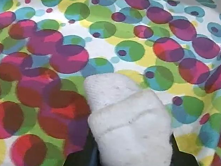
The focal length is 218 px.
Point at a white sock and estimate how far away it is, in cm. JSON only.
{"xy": [129, 126], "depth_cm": 9.7}
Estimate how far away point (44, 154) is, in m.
0.119
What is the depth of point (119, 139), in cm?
9.4
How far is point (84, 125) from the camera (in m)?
0.136
